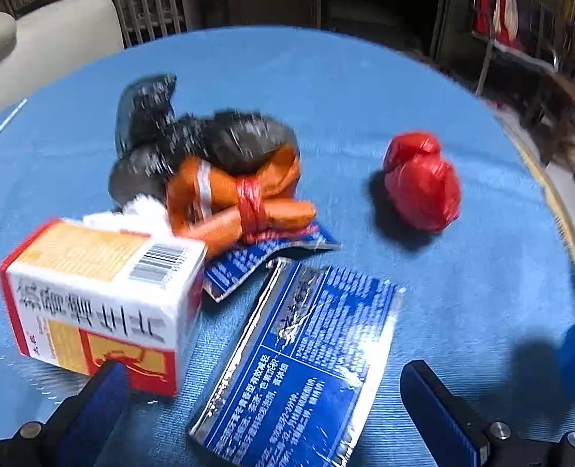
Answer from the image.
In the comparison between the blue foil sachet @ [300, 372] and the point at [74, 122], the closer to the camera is the blue foil sachet @ [300, 372].
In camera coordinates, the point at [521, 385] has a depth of 0.13m.
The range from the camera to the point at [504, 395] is 0.13m.
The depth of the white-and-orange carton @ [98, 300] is 0.09m.
